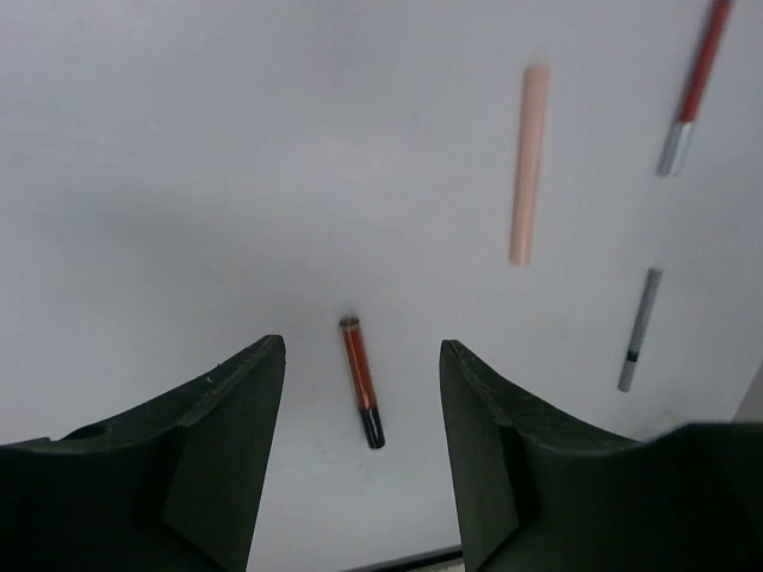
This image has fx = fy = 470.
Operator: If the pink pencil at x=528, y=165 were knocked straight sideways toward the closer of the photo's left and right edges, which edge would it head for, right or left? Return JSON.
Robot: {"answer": "right"}
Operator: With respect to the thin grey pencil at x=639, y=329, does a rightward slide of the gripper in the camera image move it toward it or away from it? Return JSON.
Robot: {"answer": "toward it"}
